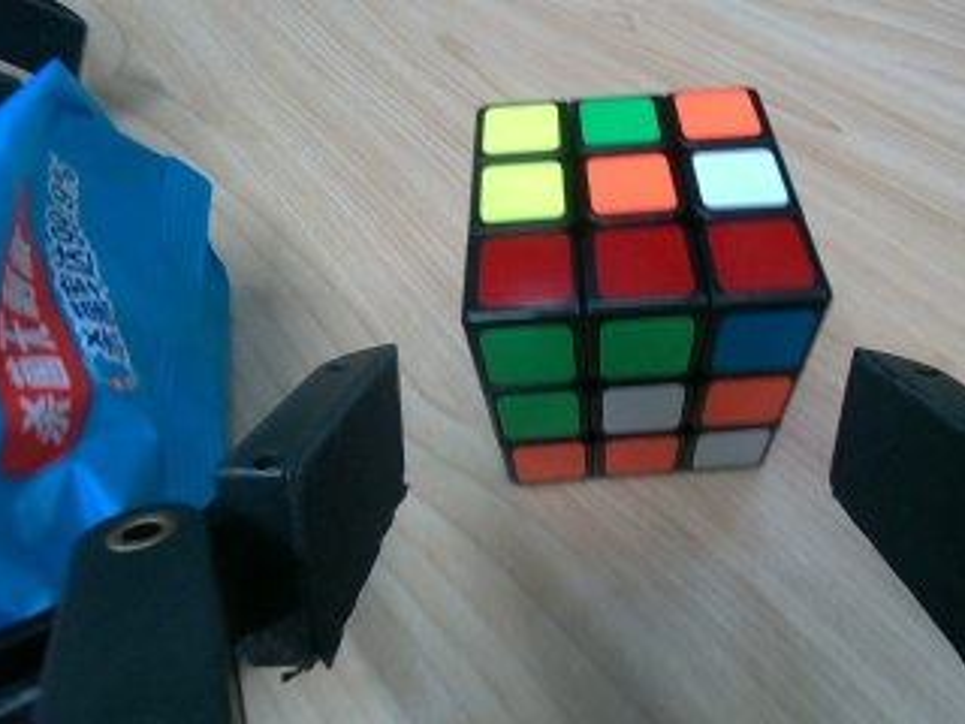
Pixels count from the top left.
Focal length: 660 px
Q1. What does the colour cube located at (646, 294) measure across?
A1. 5.4 cm.

